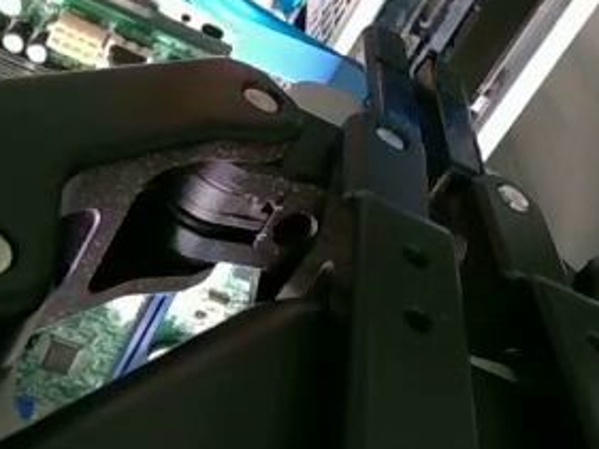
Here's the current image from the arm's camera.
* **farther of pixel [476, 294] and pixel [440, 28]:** Pixel [440, 28]
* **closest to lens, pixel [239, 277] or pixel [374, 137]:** Pixel [374, 137]
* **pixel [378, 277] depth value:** 3 inches
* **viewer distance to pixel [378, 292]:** 3 inches
